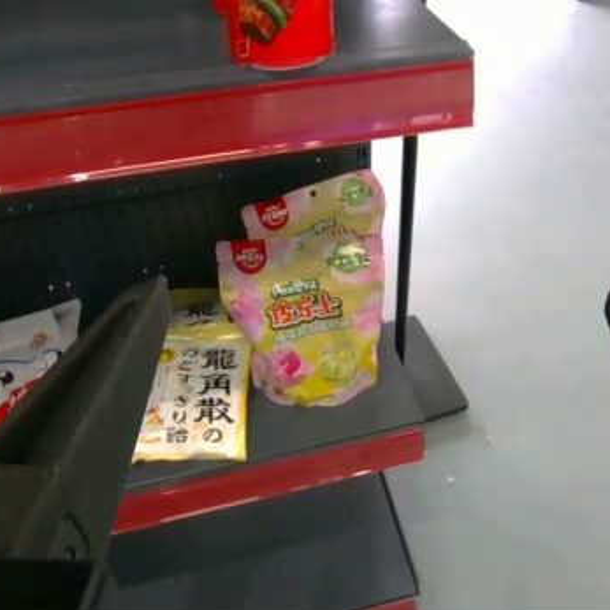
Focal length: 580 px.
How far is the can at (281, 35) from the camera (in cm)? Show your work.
True size ≈ 6.2 cm
Opposite edges: (227, 35), (333, 35)
Apparent size = 333 - 227 = 106 px
Distance = focal length * true size / apparent size = 580 * 6.2 / 106 = 33.9 cm
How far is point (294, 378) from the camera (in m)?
0.65
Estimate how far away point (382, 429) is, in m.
0.67
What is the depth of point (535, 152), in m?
1.97
